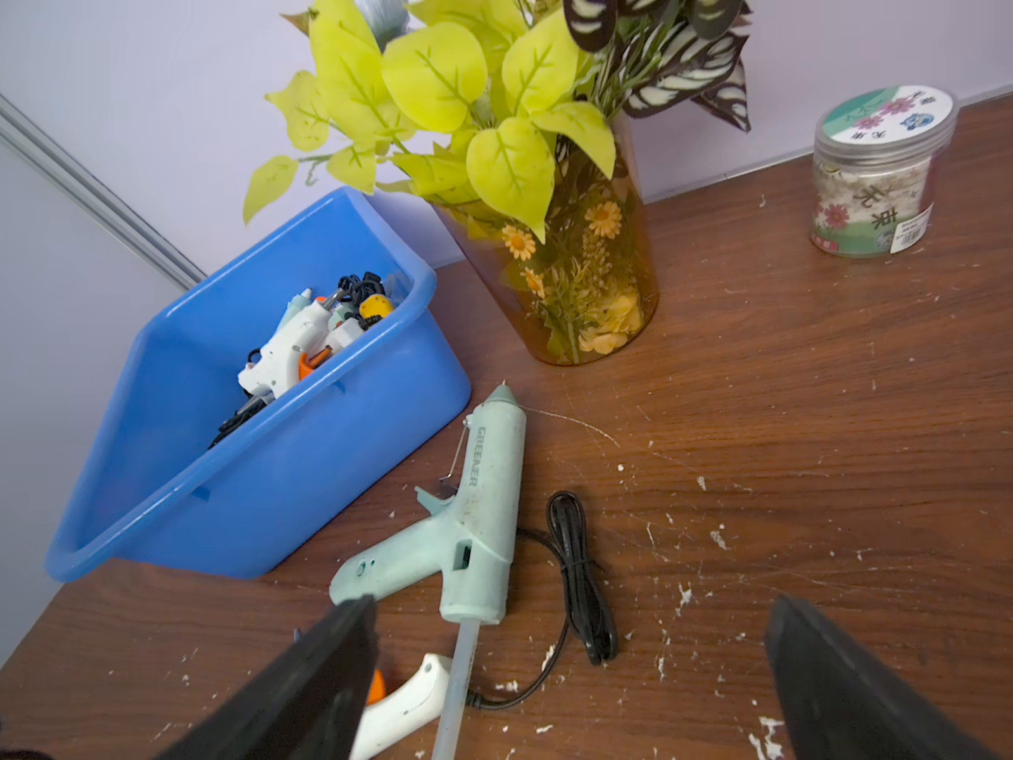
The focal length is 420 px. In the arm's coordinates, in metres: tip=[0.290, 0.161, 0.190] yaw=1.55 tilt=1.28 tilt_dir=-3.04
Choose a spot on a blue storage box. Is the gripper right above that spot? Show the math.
Blue storage box: at (175, 505)
Where the gripper would land: (703, 748)
Gap right in the picture ≈ -0.310 m
Gap up in the picture ≈ 0.121 m
Picture right, in the arm's axes = (cos(yaw), sin(yaw)) = (cos(1.55), sin(1.55)) = (0.021, 1.000)
Picture up, in the arm's axes = (-sin(yaw), cos(yaw)) = (-1.000, 0.021)
Move = gap right · picture right + gap up · picture up = -0.310 · (0.021, 1.000) + 0.121 · (-1.000, 0.021) = (-0.128, -0.307) m
Target = tip + move = (0.290, 0.161) + (-0.128, -0.307) = (0.162, -0.146) m
Distance to move = √((-0.128)² + (-0.307)²) = 0.333 m
Lined up (within 0.02 m)? 0.333 ≥ 0.02, so no
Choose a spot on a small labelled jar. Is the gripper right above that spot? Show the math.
Small labelled jar: at (884, 135)
Where the gripper would land: (703, 748)
Gap right in the picture ≈ 0.205 m
Gap up in the picture ≈ 0.289 m
Picture right, in the arm's axes = (cos(yaw), sin(yaw)) = (cos(1.55), sin(1.55)) = (0.021, 1.000)
Picture up, in the arm's axes = (-sin(yaw), cos(yaw)) = (-1.000, 0.021)
Move = gap right · picture right + gap up · picture up = 0.205 · (0.021, 1.000) + 0.289 · (-1.000, 0.021) = (-0.285, 0.211) m
Target = tip + move = (0.290, 0.161) + (-0.285, 0.211) = (0.005, 0.372) m
Distance to move = √((-0.285)² + 0.211²) = 0.355 m
Lined up (within 0.02 m)? 0.355 ≥ 0.02, so no
